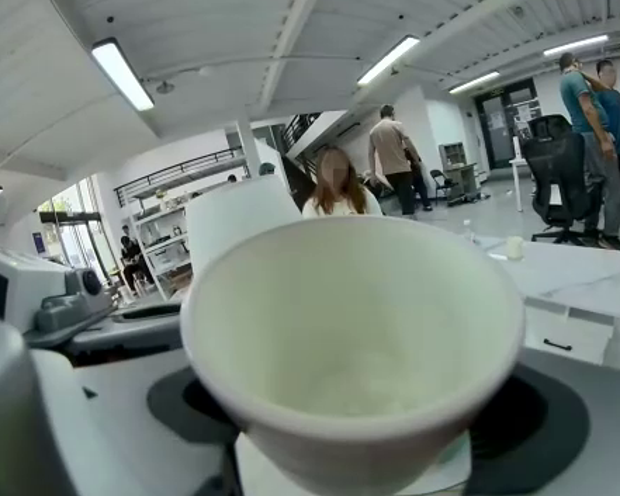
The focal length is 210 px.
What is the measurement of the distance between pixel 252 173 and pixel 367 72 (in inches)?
96.59

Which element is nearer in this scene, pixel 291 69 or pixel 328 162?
pixel 328 162

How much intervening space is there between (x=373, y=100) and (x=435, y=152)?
2.020 metres

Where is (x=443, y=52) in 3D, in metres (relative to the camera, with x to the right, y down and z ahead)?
(2.185, -3.465, 2.373)

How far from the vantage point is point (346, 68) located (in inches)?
111.38

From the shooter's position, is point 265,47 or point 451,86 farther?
point 451,86

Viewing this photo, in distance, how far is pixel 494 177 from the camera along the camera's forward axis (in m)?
3.974

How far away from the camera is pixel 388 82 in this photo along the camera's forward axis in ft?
11.357

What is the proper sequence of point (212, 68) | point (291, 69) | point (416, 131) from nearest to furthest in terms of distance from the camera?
1. point (212, 68)
2. point (291, 69)
3. point (416, 131)

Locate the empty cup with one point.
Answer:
[353,349]

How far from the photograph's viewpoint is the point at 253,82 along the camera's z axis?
275.6cm

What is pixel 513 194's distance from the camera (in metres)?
2.722

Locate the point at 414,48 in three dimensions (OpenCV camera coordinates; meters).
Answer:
(1.480, -3.138, 2.244)

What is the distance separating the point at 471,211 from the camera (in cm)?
288.1

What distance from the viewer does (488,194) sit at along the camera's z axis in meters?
3.197

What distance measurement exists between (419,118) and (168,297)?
603.1 cm

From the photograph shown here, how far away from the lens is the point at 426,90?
11.713ft

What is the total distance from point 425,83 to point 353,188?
15.545 ft
